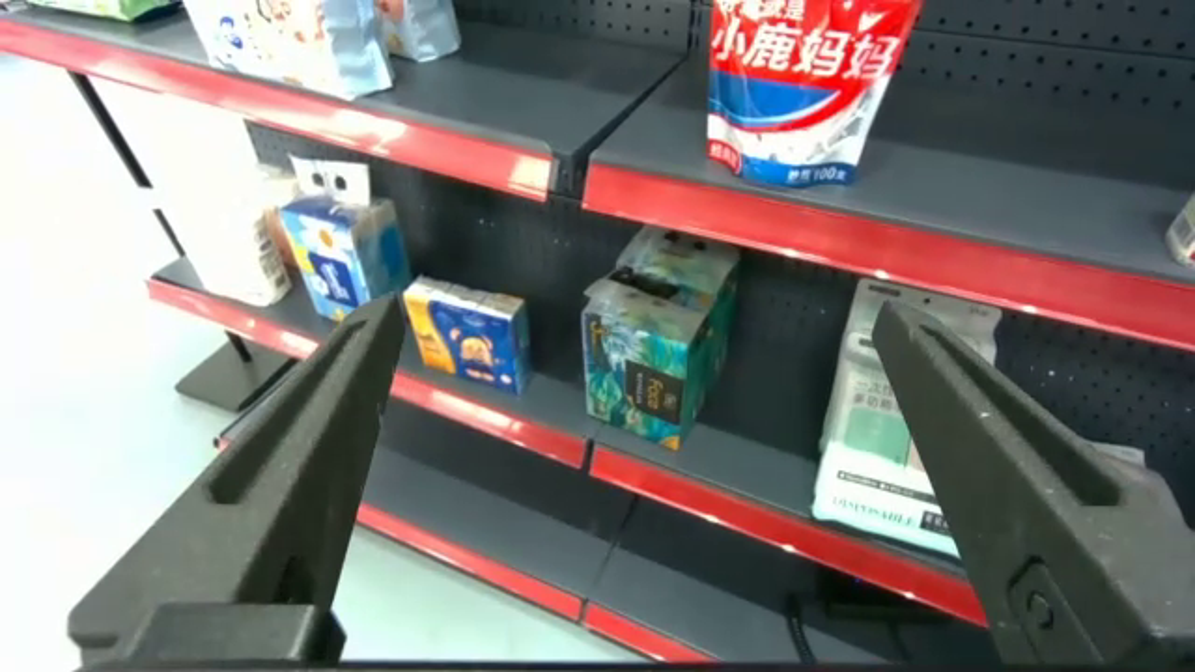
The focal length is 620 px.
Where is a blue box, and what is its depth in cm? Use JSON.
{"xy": [337, 252], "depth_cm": 83.1}
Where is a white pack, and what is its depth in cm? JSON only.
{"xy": [887, 430], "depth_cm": 69.7}
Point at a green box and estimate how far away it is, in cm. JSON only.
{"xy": [652, 336], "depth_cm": 65.8}
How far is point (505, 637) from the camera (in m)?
1.045
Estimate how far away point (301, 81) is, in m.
0.599
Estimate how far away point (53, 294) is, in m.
1.758
